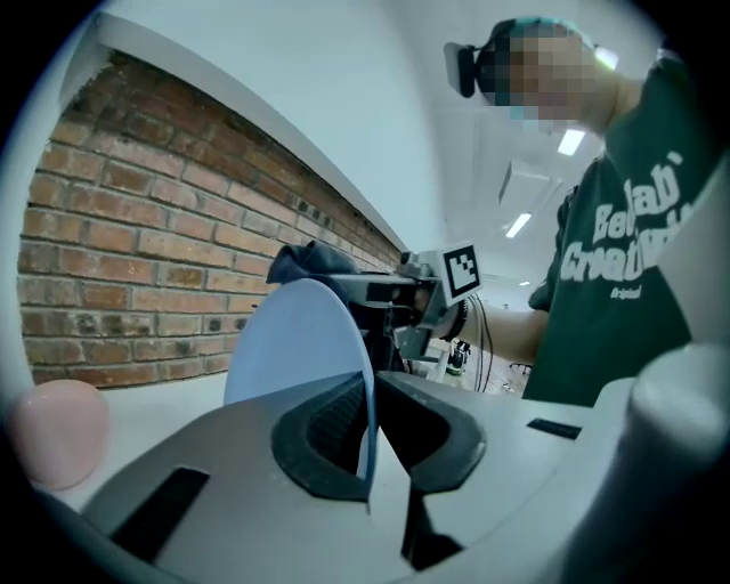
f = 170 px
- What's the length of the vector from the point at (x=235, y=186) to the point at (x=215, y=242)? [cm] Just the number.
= 15.7
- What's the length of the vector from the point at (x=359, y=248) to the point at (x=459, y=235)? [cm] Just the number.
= 411.6
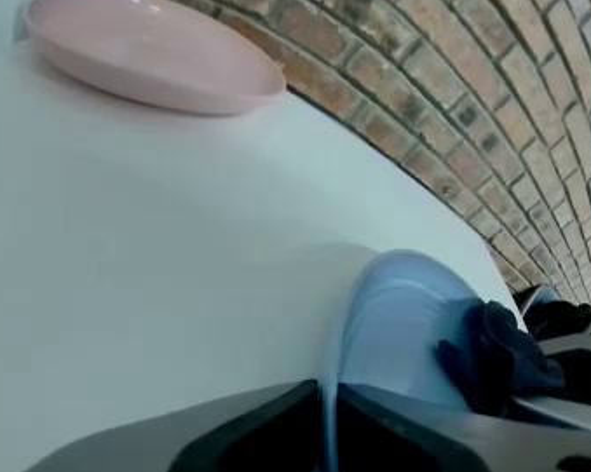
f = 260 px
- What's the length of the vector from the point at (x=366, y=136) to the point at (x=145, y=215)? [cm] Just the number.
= 39.0
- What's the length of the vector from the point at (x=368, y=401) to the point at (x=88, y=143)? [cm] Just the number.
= 18.1
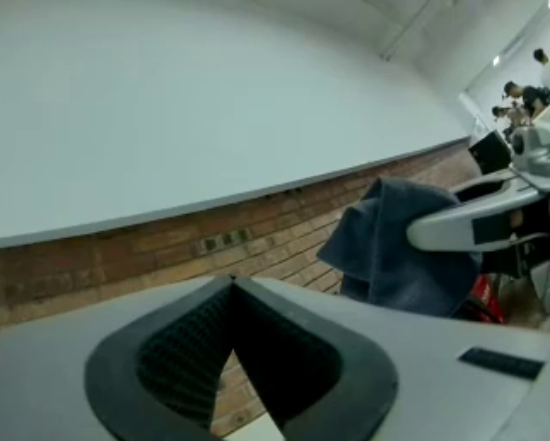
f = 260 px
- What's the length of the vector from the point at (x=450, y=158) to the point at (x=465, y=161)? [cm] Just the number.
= 61.8
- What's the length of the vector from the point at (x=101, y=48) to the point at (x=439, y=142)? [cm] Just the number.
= 293.3
